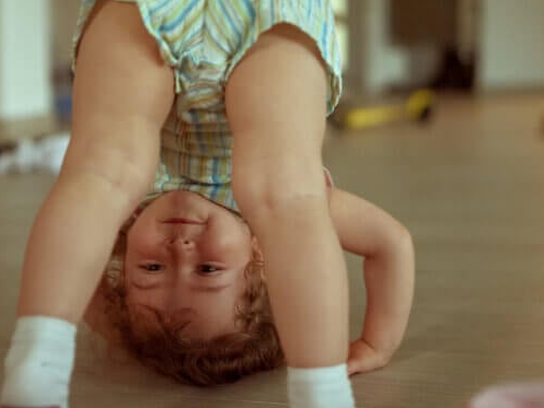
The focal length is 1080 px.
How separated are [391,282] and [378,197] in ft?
4.14

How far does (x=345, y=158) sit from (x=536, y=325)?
1832mm

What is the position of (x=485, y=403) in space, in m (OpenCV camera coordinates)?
(0.14, 0.13, 0.70)

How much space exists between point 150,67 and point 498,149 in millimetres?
2530

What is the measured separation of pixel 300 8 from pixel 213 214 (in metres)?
0.22

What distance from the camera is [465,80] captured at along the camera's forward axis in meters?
6.72

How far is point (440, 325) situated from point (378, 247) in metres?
0.25

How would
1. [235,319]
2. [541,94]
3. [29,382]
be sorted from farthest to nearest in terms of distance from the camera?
[541,94], [235,319], [29,382]

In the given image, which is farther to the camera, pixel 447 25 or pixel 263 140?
pixel 447 25

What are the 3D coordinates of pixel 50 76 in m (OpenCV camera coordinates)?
(-0.98, -0.57, 4.80)

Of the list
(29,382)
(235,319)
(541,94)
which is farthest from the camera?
(541,94)

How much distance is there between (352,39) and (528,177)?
4.73 meters

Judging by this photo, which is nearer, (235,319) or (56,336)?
(56,336)

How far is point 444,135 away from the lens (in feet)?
12.4

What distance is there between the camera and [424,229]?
193cm

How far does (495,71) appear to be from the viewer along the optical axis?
643 cm

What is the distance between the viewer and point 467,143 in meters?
3.49

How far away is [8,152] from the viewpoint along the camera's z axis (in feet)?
9.38

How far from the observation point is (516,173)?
8.96 feet

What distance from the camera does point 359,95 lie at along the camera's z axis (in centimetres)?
616

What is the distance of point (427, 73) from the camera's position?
7102mm

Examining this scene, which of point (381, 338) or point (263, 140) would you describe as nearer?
point (263, 140)

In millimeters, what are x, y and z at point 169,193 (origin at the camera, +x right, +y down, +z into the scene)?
(-99, -11, 1042)
